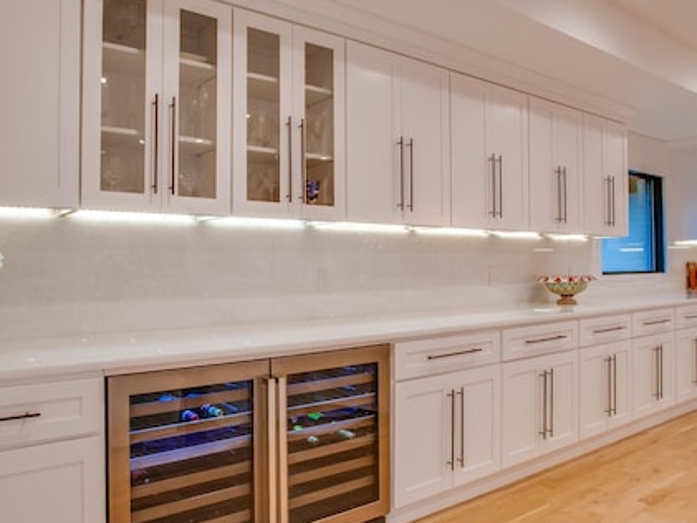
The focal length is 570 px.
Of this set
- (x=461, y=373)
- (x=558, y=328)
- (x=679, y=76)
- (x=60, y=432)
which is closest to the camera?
(x=60, y=432)

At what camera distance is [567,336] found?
3.40m

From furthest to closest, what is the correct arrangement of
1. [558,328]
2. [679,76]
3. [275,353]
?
[679,76] → [558,328] → [275,353]

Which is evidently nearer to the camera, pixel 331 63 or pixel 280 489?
pixel 280 489

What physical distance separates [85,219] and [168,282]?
0.43m

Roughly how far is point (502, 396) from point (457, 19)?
1.93 metres

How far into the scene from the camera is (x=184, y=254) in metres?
2.60

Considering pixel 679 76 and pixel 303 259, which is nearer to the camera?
pixel 303 259

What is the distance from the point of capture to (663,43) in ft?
12.7

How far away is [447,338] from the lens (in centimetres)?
274

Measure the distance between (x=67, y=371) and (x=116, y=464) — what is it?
13.8 inches

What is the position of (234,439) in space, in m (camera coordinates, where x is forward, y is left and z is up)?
(2.12, 0.43, -0.68)

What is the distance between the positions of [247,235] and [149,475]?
1241 millimetres

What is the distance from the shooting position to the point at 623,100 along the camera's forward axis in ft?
14.1

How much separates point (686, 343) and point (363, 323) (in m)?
3.00

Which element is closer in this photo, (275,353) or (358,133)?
(275,353)

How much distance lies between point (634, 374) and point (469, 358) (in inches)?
70.0

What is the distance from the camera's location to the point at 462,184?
3.36 metres

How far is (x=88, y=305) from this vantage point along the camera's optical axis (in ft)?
7.68

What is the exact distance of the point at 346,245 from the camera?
3.15 m

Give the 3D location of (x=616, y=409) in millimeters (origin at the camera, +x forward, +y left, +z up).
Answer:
(3759, -1767, -982)

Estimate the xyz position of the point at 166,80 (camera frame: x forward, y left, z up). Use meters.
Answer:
(2.27, 0.72, 0.71)

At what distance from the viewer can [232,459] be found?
83.7 inches
